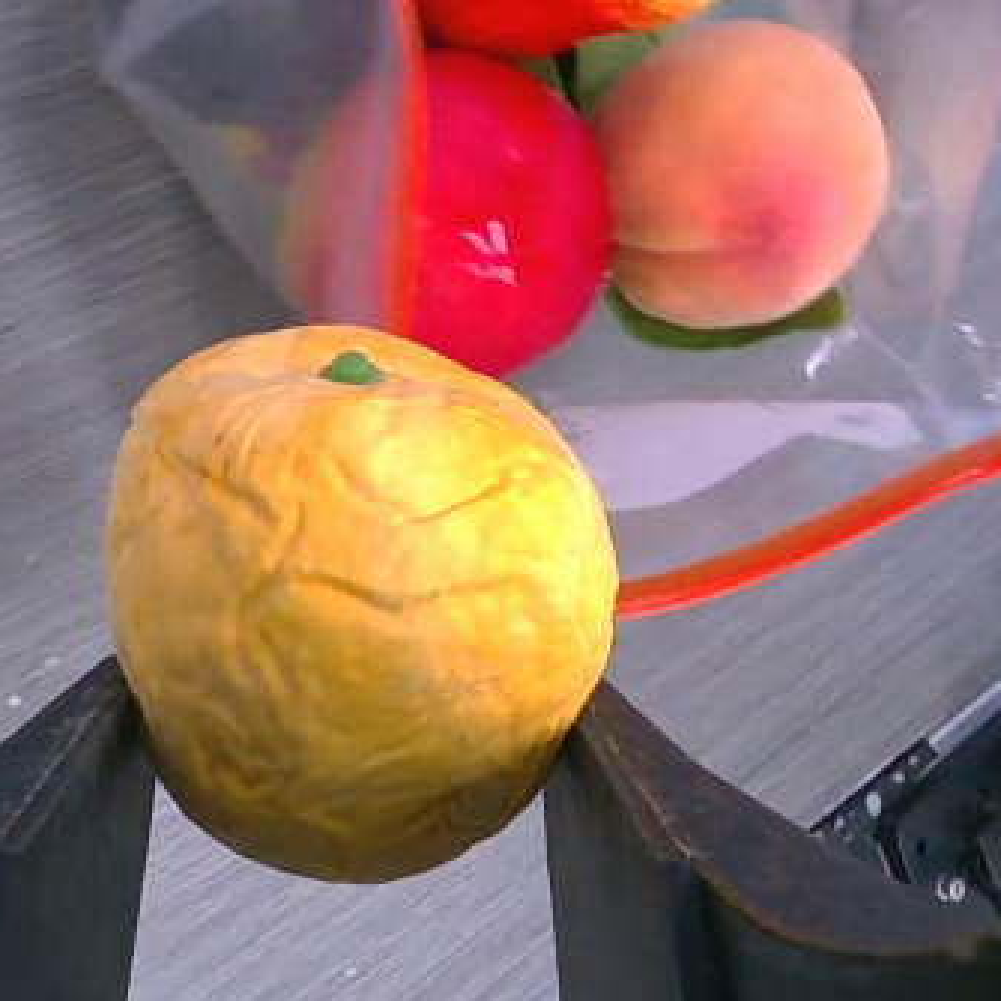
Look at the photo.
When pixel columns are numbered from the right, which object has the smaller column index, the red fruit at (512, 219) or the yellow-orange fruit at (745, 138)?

the yellow-orange fruit

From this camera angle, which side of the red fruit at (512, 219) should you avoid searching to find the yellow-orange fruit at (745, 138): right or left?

left

